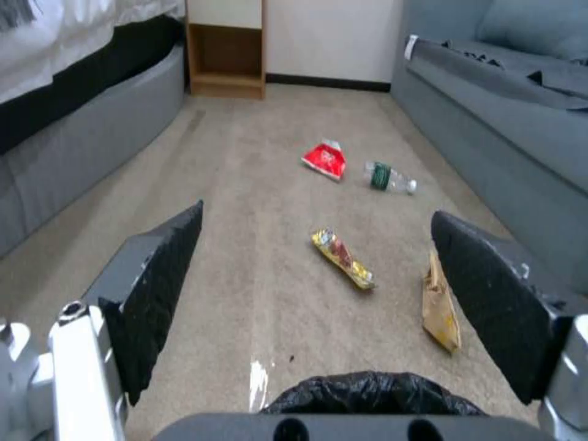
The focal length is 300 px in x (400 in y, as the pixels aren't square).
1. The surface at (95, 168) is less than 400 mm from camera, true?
No
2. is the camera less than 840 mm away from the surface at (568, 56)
No
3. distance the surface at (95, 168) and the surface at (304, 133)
Approximately 800 mm.
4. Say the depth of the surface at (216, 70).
Depth: 1785 mm.
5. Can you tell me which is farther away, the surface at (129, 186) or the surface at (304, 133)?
The surface at (304, 133) is further.
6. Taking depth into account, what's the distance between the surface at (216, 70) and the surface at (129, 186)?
Close to 1062 mm.
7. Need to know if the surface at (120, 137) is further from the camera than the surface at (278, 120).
No
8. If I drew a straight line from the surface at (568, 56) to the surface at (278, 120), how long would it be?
I'd say 1172 mm.
